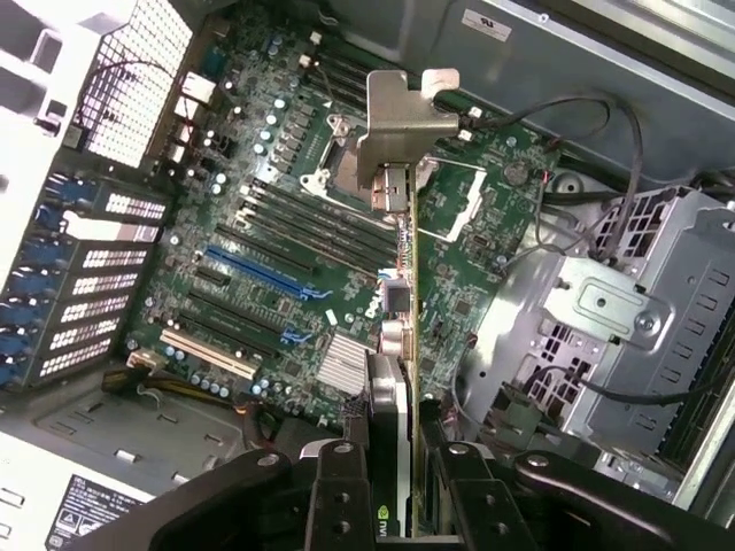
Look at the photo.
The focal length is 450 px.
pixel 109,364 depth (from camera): 379 mm
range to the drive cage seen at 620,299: 314 mm
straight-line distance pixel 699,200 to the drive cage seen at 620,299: 88 mm
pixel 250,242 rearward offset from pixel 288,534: 286 mm
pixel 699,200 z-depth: 312 mm
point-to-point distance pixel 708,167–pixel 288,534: 371 mm
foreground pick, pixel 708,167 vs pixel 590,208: pixel 708,167
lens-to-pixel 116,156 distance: 317 mm
